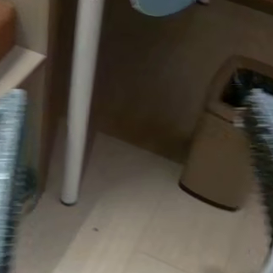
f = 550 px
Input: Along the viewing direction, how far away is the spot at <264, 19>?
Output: 2.07 m
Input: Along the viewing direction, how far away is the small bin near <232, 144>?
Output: 1.24 m
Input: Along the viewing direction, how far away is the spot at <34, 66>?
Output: 0.97 m
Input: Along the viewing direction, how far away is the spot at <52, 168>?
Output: 1.29 m
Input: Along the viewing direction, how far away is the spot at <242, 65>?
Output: 1.32 m
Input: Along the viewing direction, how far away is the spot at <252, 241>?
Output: 1.34 m
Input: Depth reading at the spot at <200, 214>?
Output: 1.36 m
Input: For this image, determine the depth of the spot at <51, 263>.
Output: 1.17 m
